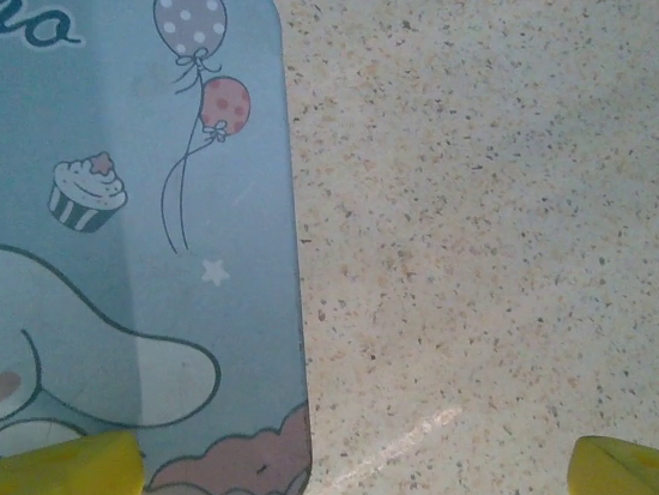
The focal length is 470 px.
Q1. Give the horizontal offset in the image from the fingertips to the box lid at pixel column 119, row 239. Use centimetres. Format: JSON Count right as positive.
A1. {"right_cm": -4.9}

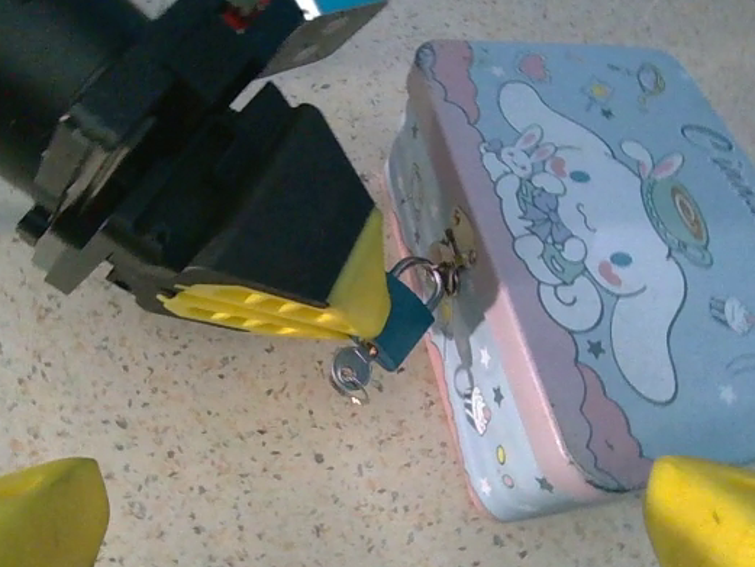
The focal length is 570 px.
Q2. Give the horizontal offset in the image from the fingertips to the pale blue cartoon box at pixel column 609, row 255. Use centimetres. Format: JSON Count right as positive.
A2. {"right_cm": 7.7}

